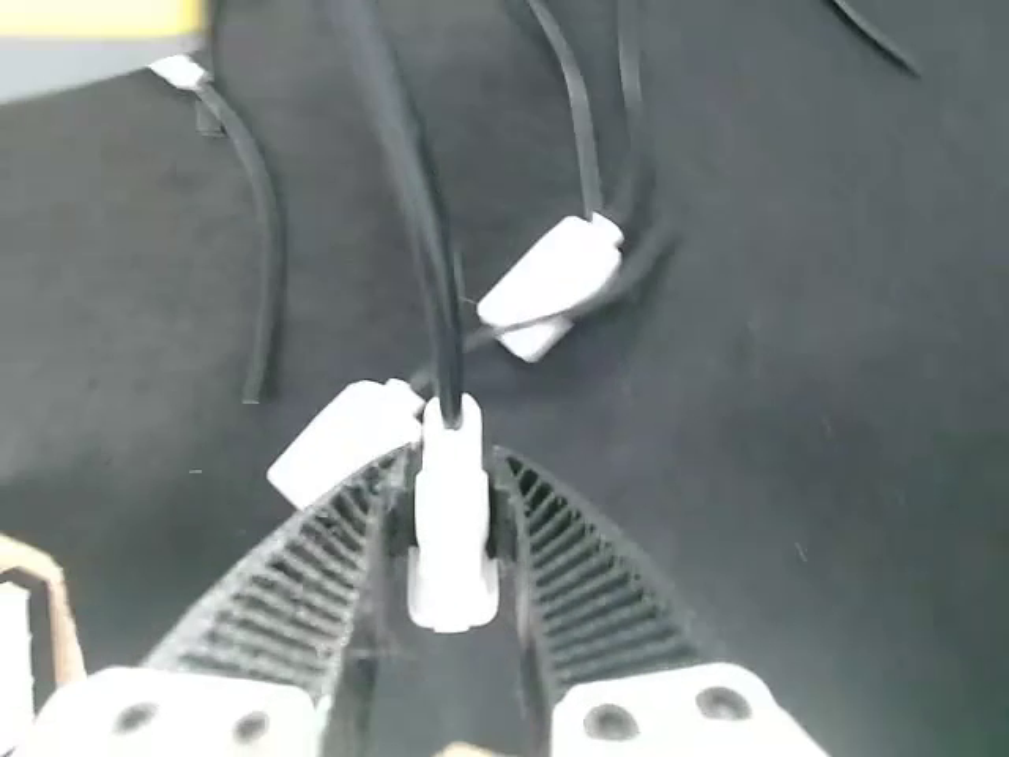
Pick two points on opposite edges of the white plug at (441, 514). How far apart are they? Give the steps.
True size ≈ 1.2 cm
Endpoints: (416, 516), (489, 511)
Size in pixels = √((489 - 416)² + (516 - 511)²) = 73 px
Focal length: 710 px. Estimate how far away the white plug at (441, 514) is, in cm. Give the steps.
Distance from the camera = focal length · true size / size in pixels = 710 · 1.2 / 73 = 11.7 cm
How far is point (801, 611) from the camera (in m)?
0.261
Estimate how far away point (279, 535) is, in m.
0.100
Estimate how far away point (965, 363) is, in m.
0.264
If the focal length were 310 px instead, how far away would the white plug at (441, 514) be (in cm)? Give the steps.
Distance from the camera = focal length · true size / size in pixels = 310 · 1.2 / 73 = 5.1 cm
